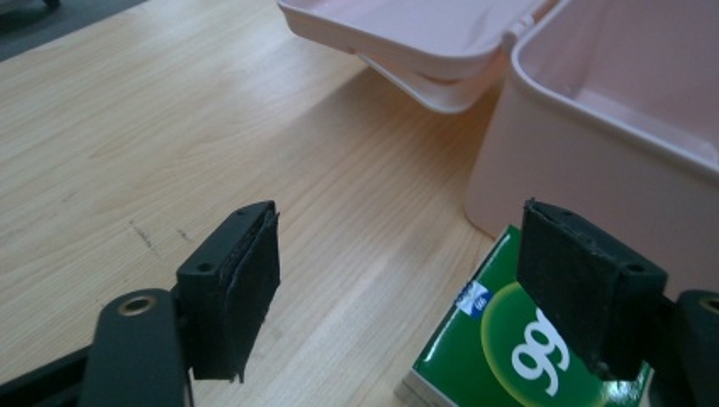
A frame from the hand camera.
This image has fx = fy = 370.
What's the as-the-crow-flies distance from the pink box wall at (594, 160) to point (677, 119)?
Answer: Approximately 0.264 meters
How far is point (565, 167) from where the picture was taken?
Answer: Approximately 0.241 meters
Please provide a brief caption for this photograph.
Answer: Gripper above a green package beside a pink container
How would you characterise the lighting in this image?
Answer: Soft and somewhat dim
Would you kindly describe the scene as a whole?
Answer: Two black gripper fingers extend over a light wood-grain surface. A pale pink container with its lid open stands at the right, and a green package bearing white numerals lies in front of it. A few dark scuff marks are visible on the surface at the left.
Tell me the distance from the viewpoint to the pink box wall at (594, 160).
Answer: Approximately 0.226 meters
